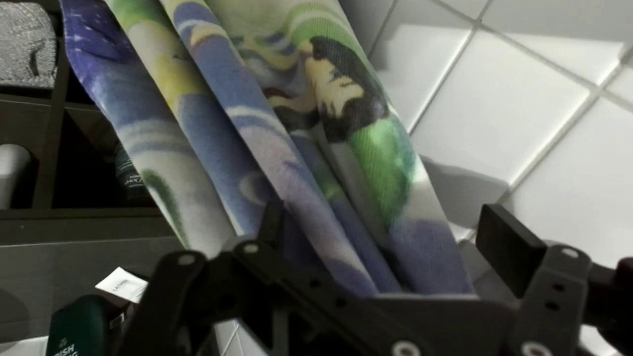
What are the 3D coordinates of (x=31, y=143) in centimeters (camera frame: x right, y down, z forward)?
(-49.5, -6.0, 62.9)

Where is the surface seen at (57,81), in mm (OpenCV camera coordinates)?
(-476, -176, 664)

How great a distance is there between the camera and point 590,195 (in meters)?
0.154

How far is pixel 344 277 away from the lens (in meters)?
0.137

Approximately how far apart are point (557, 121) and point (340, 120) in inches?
3.91

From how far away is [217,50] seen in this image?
0.187 meters

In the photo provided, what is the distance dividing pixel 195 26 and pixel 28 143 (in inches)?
24.15

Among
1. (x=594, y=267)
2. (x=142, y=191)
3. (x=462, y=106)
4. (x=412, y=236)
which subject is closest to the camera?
(x=594, y=267)

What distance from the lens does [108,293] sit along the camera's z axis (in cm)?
50.4

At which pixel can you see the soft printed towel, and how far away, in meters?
(277, 149), 0.162 meters

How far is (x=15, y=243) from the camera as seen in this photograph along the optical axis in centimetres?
40.2

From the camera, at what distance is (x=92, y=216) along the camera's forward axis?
46.0 cm

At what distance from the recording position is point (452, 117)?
0.696 feet

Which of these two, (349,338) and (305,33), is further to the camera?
(305,33)

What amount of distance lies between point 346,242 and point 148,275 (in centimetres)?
45.2

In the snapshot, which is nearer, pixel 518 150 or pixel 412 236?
pixel 412 236

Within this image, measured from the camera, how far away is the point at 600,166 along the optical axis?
0.151 meters

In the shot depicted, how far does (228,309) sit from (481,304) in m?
0.074
